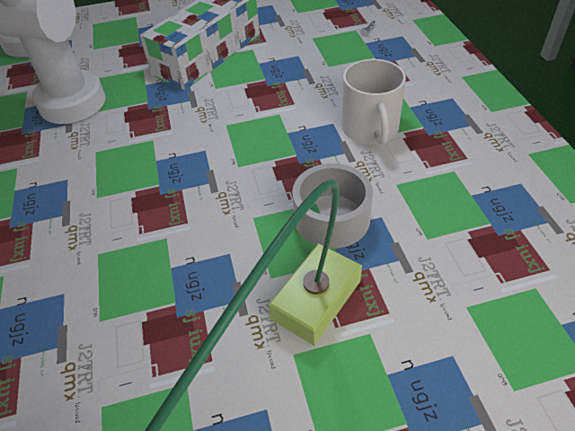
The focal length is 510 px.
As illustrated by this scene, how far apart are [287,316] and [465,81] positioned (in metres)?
0.50

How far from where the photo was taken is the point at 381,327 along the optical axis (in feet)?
1.72

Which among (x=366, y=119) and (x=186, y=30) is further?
(x=186, y=30)

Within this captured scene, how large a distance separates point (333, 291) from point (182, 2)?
0.74m

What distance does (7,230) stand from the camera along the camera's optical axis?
63.8 cm

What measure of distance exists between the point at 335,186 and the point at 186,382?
0.538 feet

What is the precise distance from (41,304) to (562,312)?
55.4 centimetres

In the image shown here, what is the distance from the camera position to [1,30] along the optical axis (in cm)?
67.9

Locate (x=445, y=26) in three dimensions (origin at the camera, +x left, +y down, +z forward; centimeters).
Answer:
(-27.8, -33.4, 89.9)

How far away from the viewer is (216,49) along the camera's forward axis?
2.732 ft

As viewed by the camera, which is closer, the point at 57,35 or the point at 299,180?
the point at 299,180

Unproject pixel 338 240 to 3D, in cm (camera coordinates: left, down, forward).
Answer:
(-5.8, 2.8, 58.1)

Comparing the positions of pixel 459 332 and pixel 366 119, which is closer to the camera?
pixel 459 332

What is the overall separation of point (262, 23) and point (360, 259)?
0.55m

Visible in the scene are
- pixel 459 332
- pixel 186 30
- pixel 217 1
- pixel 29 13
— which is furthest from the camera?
pixel 217 1

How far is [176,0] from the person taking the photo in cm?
101.4

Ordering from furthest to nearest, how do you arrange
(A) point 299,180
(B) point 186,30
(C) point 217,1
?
(C) point 217,1 > (B) point 186,30 > (A) point 299,180

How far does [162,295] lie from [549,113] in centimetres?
183.5

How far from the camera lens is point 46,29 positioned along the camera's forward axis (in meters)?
0.66

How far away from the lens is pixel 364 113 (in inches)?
26.38

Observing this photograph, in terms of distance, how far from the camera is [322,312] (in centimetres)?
50.0

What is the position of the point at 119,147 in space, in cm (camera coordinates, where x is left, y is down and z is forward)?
(23.9, -9.6, 73.0)

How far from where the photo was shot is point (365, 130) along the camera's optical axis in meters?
0.69
